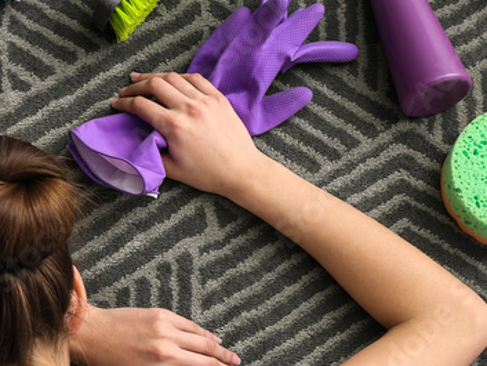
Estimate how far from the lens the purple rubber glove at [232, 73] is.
roughly 1120 millimeters

